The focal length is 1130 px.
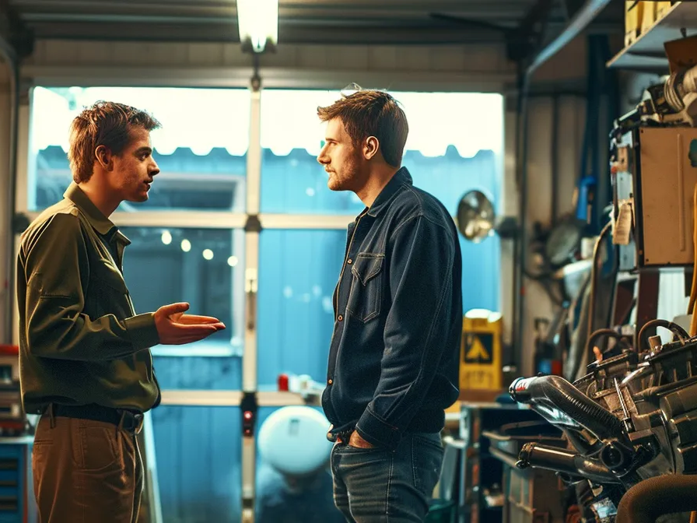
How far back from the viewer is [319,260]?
22.3 feet

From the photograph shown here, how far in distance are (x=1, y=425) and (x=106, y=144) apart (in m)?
3.32

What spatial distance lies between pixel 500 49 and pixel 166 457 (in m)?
3.15

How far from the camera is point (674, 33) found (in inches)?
181

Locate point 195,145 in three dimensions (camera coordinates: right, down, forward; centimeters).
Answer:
(-92, -70, 676)

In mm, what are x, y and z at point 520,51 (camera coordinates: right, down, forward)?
(1020, -1249, 6750)

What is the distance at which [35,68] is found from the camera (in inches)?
258

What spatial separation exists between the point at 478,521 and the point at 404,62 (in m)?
2.88

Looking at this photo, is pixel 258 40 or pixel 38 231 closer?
pixel 38 231

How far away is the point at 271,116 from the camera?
22.3 ft

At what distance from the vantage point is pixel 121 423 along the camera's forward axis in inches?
104

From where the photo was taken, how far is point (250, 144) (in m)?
6.69

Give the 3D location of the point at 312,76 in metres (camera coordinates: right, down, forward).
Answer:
(-0.22, -1.10, 6.70)

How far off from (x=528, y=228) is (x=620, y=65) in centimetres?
174

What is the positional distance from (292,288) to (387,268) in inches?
162

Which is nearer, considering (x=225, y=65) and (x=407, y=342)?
(x=407, y=342)

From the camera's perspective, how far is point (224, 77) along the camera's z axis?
263 inches

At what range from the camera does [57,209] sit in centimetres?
271

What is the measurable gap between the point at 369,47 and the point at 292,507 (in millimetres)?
2771

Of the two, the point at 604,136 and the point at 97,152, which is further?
the point at 604,136

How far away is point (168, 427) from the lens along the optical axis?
6609 millimetres
